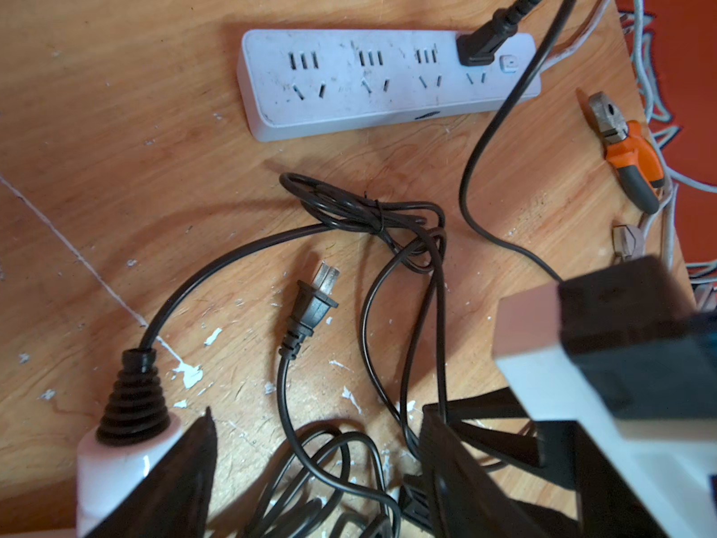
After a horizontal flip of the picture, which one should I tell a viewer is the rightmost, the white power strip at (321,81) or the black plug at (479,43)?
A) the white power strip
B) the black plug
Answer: A
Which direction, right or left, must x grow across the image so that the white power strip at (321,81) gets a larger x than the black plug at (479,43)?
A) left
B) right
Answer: A
